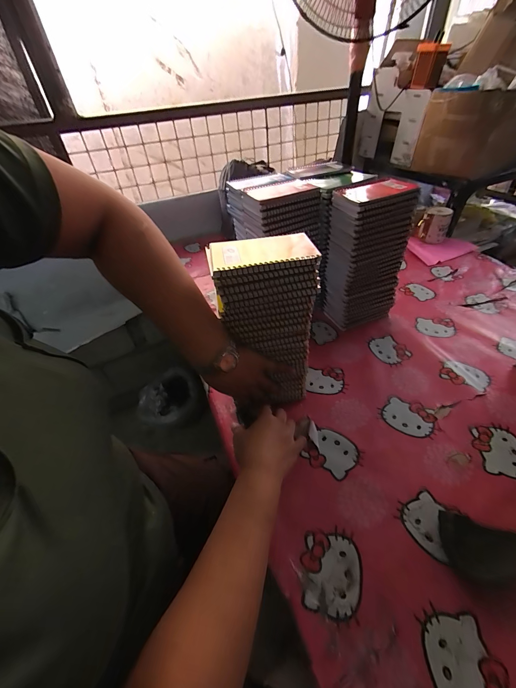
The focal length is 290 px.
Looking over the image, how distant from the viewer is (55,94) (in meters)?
0.745

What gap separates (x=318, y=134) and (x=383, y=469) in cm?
122.6

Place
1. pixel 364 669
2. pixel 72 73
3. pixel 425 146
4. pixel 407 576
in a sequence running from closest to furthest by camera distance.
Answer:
pixel 364 669, pixel 407 576, pixel 425 146, pixel 72 73

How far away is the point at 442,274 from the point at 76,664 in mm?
977

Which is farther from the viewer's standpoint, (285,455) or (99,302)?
(99,302)

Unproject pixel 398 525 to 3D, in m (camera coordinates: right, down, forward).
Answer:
(0.185, 0.239, 0.376)

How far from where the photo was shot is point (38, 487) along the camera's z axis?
16.7cm

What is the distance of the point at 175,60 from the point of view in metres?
1.337

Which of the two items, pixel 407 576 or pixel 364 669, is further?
pixel 407 576

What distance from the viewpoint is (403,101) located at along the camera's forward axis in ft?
3.244

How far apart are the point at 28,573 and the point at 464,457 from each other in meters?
0.521

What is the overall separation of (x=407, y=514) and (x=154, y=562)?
1.058 feet

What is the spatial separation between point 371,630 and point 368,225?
56.3 centimetres

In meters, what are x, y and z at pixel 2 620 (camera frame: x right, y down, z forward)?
(-0.110, 0.119, 0.123)

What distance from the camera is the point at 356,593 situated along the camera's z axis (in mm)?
330

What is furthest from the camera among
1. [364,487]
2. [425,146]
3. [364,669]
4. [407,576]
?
[425,146]

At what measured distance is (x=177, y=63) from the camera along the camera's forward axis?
4.426 feet

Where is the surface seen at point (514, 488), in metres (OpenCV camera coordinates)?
(0.356, 0.200, 0.397)

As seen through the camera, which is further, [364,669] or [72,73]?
[72,73]

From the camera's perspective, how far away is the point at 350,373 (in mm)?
573

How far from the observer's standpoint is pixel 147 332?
1184mm

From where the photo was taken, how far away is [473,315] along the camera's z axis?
67.6 cm

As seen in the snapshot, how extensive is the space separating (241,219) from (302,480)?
520 millimetres
